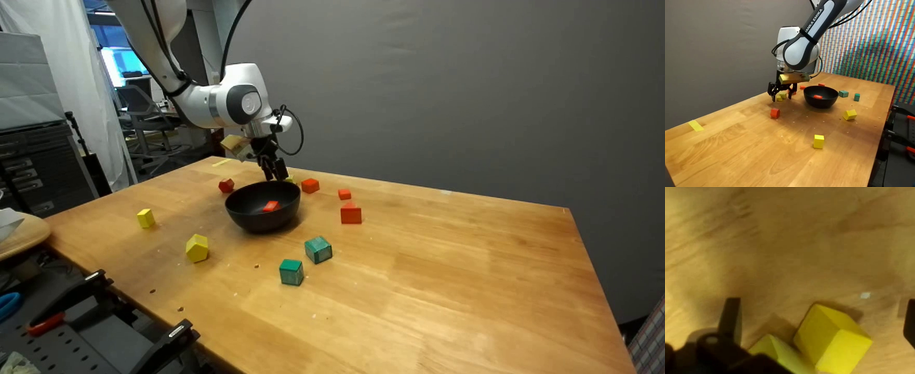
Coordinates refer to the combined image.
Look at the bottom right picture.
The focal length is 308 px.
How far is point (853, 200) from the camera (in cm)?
13.7
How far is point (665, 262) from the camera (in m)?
0.15
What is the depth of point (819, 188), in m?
0.13
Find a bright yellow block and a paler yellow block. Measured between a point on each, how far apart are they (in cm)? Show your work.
Bright yellow block: at (833, 341), depth ≈ 15.0 cm
Paler yellow block: at (789, 359), depth ≈ 15.7 cm
Difference across the image ≈ 2.4 cm
Depth difference = 15.7 - 15.0 = 0.7 cm
Total distance = √(difference across the image² + depth difference²) = √(2.4² + 0.7²) = 2.5 cm
